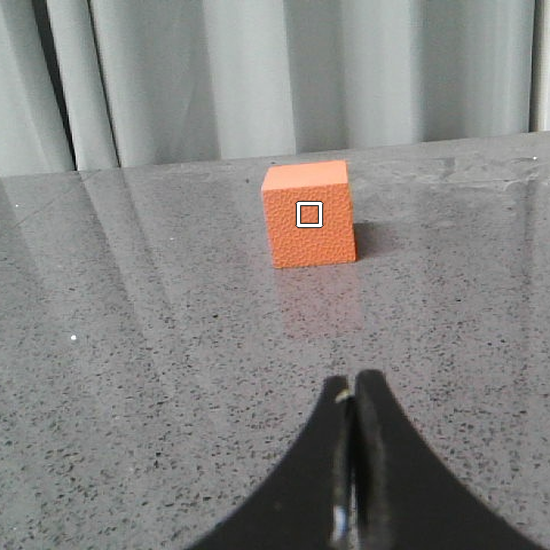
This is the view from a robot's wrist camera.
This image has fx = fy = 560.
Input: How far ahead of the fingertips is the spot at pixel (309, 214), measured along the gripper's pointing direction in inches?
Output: 10.8 inches forward.
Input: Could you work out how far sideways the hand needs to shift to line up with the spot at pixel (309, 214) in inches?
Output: Approximately 1.3 inches left.
